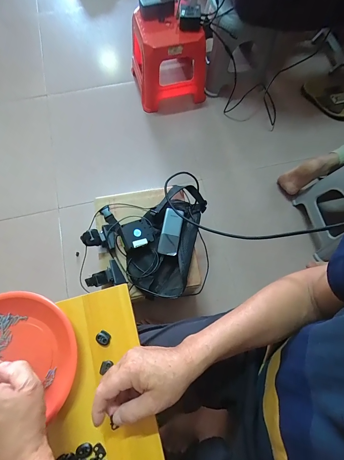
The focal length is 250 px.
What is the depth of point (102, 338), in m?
0.378
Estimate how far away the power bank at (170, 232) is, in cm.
66.5
